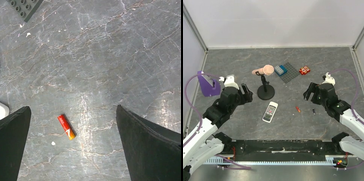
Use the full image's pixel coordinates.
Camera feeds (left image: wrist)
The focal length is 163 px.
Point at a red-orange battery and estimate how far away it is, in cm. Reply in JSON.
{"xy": [66, 126], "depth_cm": 26.5}
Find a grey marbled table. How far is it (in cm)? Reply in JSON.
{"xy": [141, 57], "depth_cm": 22.6}
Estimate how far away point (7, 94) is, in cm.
32.3
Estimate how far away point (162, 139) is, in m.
0.074
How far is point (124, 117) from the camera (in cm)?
12.4
